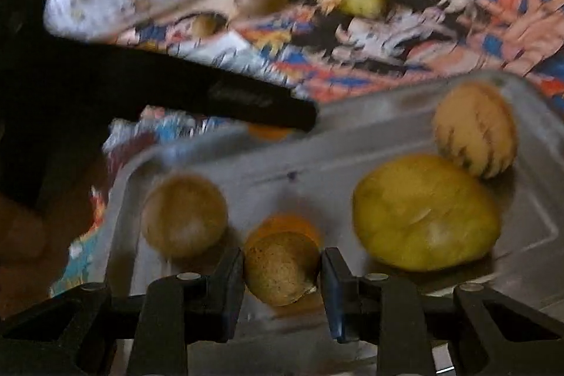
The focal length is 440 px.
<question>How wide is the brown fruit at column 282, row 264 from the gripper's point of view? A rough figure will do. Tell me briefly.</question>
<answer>About 20mm, judging by the image.</answer>
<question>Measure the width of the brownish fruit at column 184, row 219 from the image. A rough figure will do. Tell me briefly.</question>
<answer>Approximately 49mm.</answer>
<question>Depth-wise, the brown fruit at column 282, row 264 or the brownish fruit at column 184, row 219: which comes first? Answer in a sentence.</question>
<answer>The brown fruit is closer.</answer>
